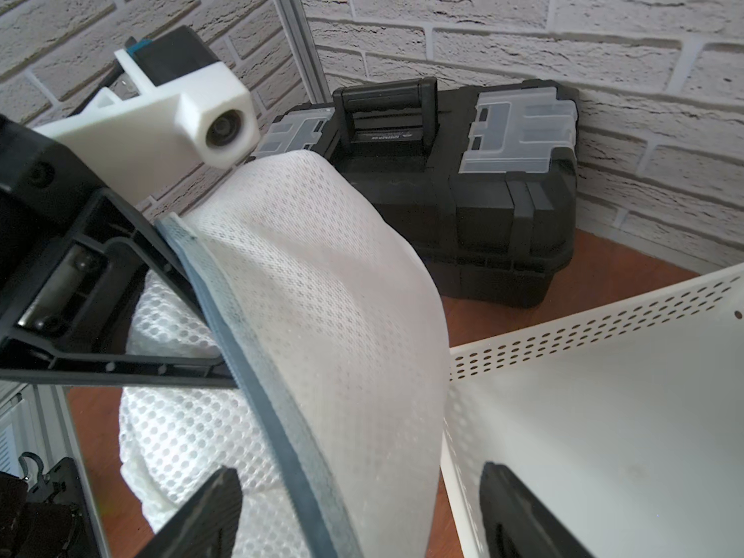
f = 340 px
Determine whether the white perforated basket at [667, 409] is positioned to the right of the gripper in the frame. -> yes
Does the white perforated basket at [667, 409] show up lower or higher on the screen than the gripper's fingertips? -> higher
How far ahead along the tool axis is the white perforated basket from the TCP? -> 190 mm
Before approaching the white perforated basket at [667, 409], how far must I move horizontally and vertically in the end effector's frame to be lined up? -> right 300 mm, then down 156 mm
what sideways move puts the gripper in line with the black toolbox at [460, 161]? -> right 99 mm
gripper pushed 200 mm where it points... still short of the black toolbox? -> yes
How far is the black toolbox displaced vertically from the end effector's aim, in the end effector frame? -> up 47 mm
